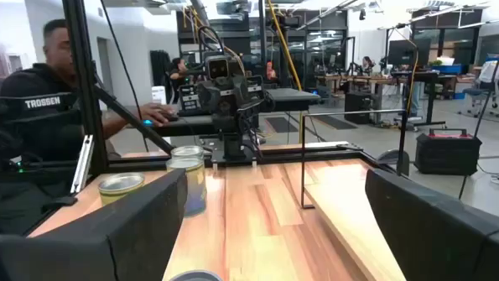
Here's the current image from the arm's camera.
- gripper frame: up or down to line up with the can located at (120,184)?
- down
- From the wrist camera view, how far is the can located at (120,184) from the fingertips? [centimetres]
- around 37.7 cm
